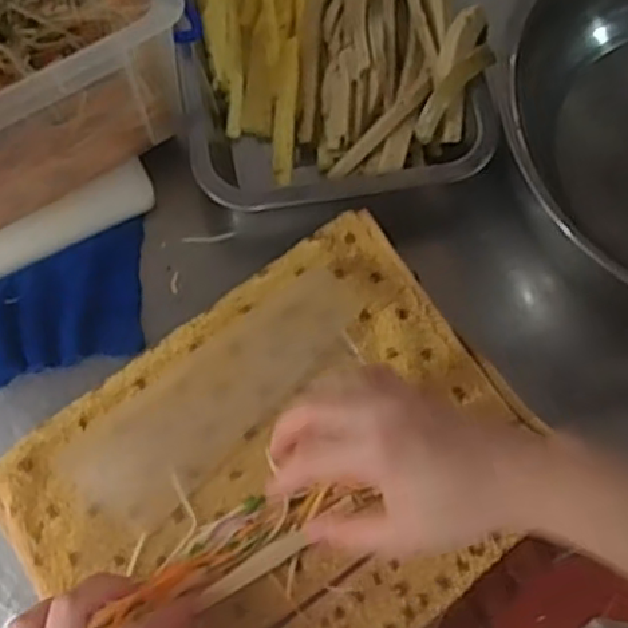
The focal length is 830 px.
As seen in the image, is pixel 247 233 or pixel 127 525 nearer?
pixel 127 525

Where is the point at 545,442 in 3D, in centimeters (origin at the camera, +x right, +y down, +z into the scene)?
(11.4, 6.3, 41.2)

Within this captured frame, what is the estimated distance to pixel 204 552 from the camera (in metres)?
0.457

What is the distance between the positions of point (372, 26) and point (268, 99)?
0.272 feet

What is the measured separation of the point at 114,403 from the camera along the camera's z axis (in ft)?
1.618

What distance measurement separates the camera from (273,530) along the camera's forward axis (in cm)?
46.4

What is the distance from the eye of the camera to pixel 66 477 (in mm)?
478

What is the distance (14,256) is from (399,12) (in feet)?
0.968

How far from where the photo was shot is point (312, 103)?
1.807 ft

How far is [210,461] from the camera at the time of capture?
48.7 cm

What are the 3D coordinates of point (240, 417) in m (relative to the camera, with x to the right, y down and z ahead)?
(-0.044, 0.062, 0.496)

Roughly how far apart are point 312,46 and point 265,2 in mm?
47

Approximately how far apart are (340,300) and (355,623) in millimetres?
188

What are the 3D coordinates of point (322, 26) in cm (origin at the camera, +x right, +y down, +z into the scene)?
(0.5, -19.0, 55.5)

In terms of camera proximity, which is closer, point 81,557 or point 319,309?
point 81,557

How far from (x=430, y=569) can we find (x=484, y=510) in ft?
0.314

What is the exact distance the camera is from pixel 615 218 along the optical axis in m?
0.534

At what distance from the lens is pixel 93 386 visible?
507 mm

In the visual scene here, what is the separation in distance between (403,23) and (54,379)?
12.62 inches

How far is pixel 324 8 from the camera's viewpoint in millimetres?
559

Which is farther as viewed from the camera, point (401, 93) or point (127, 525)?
point (401, 93)
